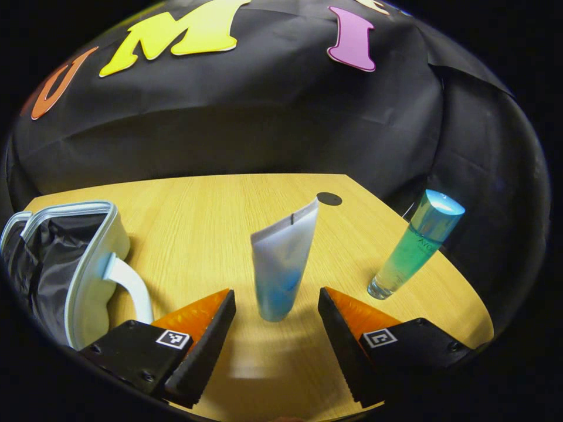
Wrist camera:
Estimate how far from the lens the wooden table at (200, 217) is.
27.9 cm
Estimate how far from the lens the surface at (290, 199) is.
35.8 cm
Estimate how far from the lens the surface at (342, 218) is.
32.0 cm
Estimate how far from the lens the blue cap at (436, 217) is.
10.3 cm
Estimate how far from the lens the surface at (268, 324) is.
14.6 cm
Estimate how far from the lens the surface at (346, 236) is.
27.8 cm
